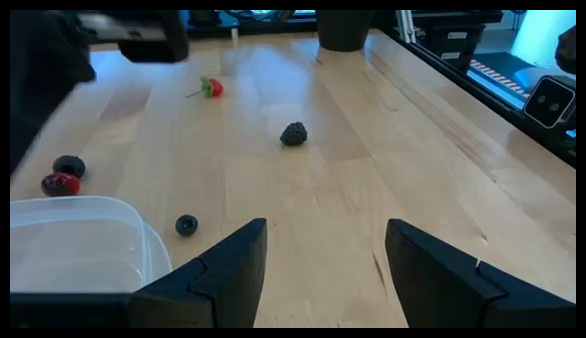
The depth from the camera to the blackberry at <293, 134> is 0.331 m.
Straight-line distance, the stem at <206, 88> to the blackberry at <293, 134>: 0.163 m.
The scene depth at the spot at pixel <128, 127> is 0.364 m.
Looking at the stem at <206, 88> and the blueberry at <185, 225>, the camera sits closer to the blueberry.
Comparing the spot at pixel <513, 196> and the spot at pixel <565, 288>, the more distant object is the spot at pixel <513, 196>.
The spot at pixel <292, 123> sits 0.340 m from the camera.
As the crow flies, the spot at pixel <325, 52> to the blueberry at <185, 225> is 0.437 m.
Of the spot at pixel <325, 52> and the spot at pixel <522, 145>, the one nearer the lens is the spot at pixel <522, 145>.
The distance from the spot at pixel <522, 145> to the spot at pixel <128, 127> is 0.431 m.
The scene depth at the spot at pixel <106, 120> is 0.376 m.
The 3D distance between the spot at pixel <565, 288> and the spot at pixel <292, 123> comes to 0.258 m.
